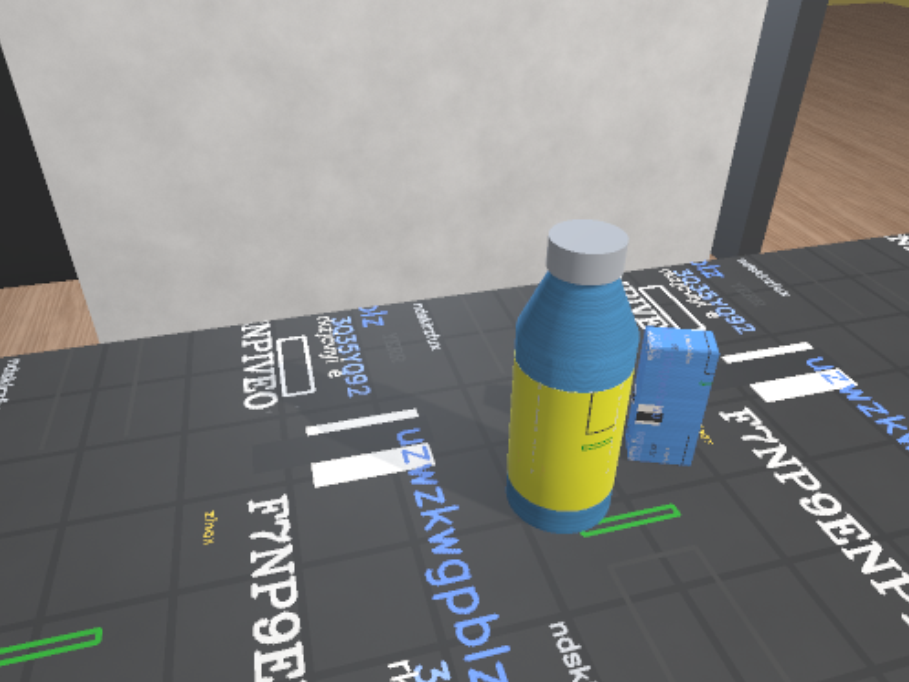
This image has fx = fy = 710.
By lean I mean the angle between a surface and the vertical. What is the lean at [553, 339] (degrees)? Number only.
24
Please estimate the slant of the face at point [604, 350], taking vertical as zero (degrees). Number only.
24
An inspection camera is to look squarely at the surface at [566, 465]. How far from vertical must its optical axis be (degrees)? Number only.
90
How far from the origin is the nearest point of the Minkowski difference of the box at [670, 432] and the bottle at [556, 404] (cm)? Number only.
1.9
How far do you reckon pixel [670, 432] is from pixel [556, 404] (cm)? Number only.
9.5
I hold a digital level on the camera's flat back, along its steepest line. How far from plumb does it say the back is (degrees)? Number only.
34
